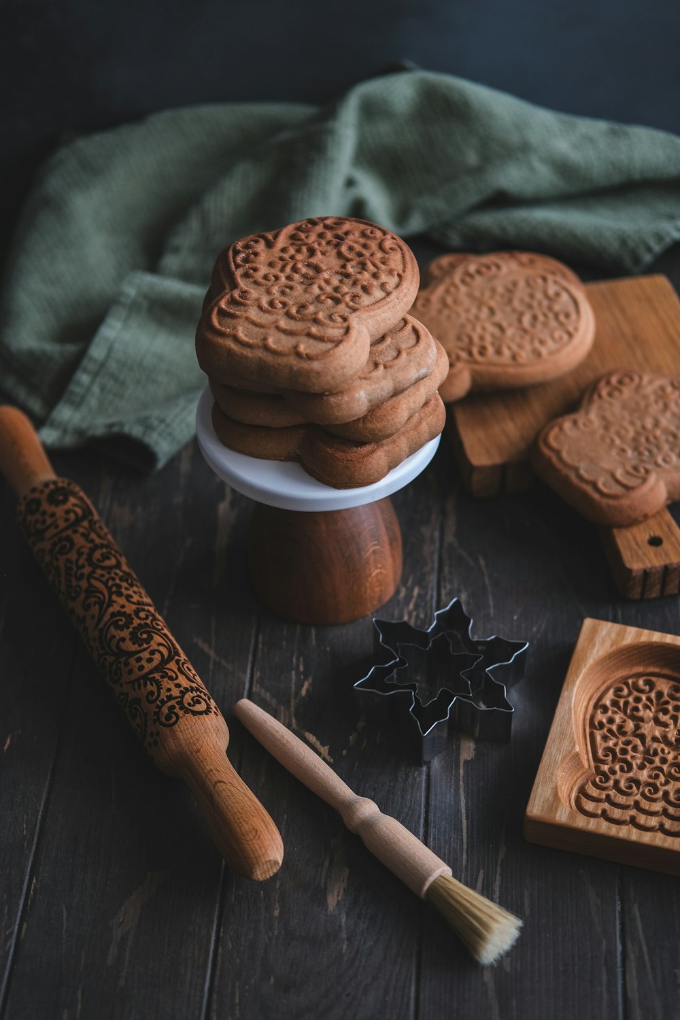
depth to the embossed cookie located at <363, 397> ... 71.1 centimeters
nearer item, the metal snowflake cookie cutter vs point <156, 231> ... the metal snowflake cookie cutter
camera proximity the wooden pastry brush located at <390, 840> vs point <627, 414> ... the wooden pastry brush located at <390, 840>
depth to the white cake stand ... 77.8 centimeters
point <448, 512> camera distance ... 87.4 centimeters
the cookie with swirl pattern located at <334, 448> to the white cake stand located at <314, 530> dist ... 6.6 centimeters
